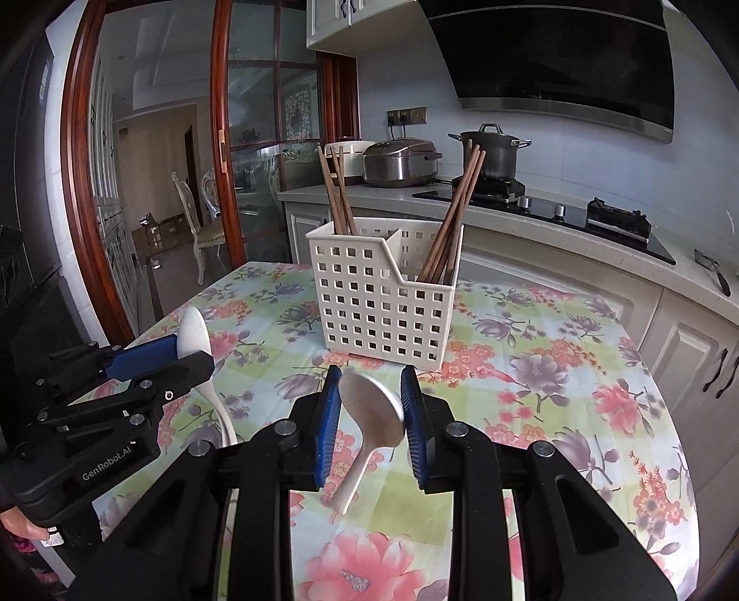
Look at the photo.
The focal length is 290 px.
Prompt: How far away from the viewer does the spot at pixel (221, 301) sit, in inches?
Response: 19in

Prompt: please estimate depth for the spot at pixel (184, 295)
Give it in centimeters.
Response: 226cm

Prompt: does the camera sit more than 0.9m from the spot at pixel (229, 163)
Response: yes

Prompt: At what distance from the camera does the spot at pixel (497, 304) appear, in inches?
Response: 17in

